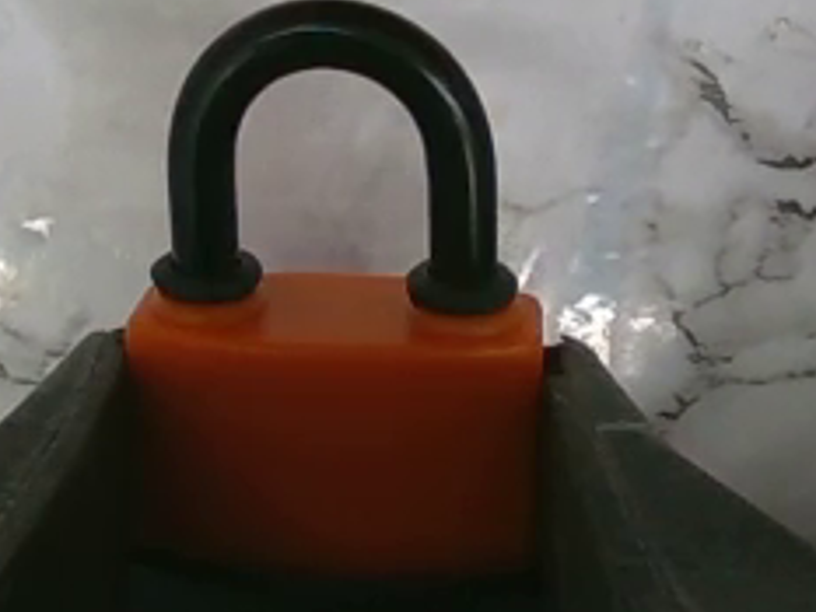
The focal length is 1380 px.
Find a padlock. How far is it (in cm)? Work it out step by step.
Location: (337, 424)
Edge pixels: (127, 354), (544, 354)
Size in the image = 544 - 127 = 417 px
Physical size ≈ 4.0 cm
Depth = focal length × physical size / size in the image = 1380 × 4.0 / 417 = 13.2 cm
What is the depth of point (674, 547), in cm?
9.1
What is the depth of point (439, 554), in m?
0.135
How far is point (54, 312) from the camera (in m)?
0.184
